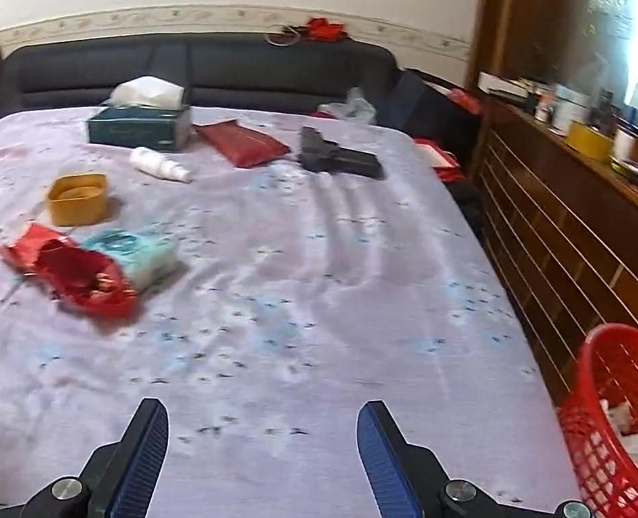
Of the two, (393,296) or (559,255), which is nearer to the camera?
(393,296)

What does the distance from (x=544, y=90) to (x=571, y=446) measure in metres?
1.019

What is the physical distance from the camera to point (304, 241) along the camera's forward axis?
0.394 meters

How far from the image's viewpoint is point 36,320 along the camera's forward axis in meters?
0.254

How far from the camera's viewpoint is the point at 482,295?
0.362m

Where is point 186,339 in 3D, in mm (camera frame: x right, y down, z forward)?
(-90, 54, 268)

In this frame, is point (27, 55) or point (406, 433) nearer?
point (406, 433)

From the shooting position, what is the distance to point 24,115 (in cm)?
70.4

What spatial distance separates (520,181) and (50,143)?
102.7 cm

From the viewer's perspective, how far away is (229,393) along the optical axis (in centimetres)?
23.8

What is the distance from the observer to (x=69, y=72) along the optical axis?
1.419 m

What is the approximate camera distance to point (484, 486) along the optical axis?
20.4 cm

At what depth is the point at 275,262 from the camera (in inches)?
14.16

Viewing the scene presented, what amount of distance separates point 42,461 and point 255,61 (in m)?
1.576

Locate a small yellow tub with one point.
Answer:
(78, 199)

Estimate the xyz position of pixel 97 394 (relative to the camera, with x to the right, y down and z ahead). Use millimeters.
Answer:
(-133, 81, 215)

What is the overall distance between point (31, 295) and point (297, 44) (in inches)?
59.59

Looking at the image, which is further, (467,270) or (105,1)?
(105,1)
